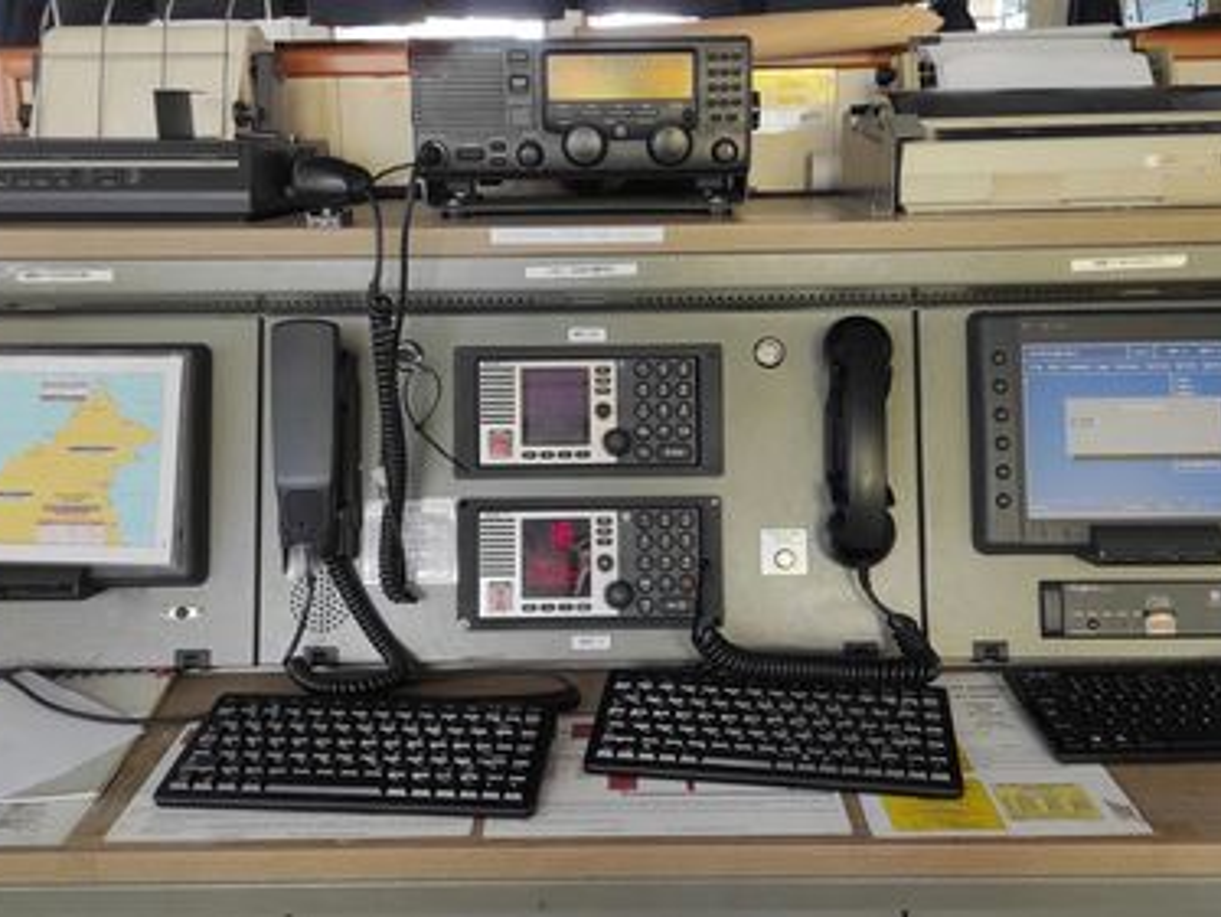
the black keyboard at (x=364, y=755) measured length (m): 0.28
